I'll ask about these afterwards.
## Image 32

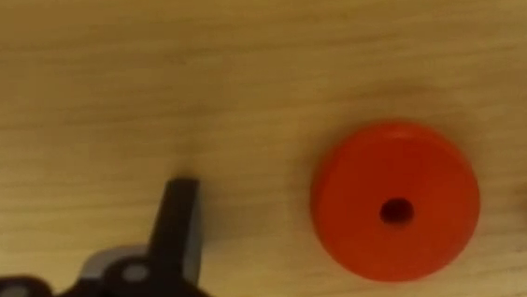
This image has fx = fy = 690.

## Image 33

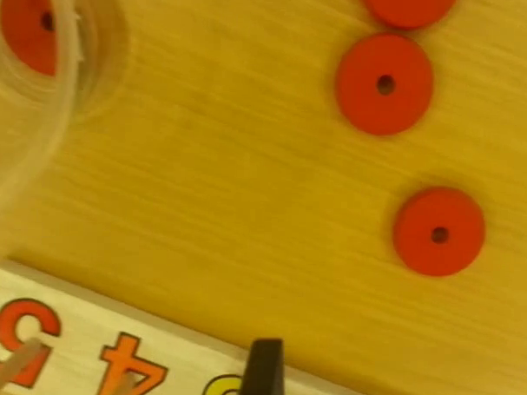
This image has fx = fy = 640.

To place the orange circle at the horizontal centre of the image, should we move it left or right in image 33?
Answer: Left.
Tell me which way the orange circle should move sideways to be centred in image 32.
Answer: Left.
